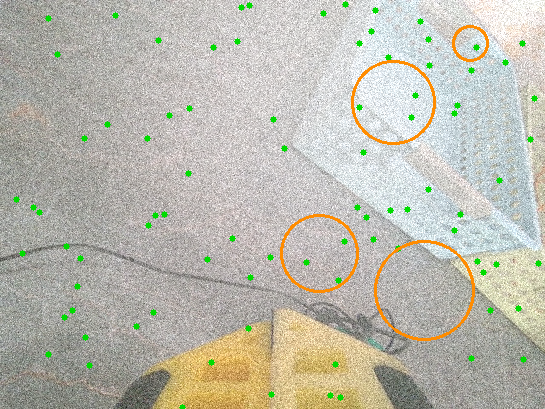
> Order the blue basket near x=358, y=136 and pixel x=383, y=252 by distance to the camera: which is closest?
The blue basket near x=358, y=136
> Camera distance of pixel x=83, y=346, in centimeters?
15.9 centimeters
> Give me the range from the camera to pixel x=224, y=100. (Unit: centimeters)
26.0 centimeters
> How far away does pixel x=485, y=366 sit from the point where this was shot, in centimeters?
30.9 centimeters
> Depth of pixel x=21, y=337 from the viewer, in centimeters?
14.8 centimeters
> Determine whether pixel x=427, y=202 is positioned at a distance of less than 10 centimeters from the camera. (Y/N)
N
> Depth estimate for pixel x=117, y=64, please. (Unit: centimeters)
22.3 centimeters
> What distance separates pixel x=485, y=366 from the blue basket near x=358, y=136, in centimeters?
25.3 centimeters
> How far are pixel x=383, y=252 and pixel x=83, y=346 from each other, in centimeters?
23.2 centimeters
